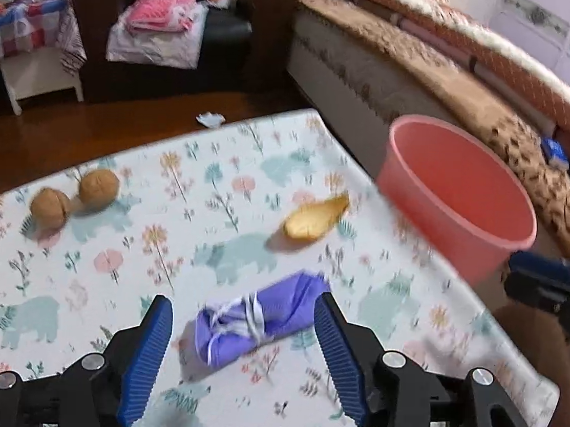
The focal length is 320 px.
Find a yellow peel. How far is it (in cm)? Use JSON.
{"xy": [315, 219], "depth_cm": 25.9}
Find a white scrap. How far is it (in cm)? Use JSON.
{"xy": [210, 119], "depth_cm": 121.7}
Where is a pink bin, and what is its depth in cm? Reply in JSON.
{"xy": [461, 204], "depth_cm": 40.2}
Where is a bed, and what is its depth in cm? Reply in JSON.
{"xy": [479, 74], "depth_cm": 65.2}
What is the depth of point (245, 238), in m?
0.256
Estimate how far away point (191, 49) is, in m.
1.114
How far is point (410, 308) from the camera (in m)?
0.224
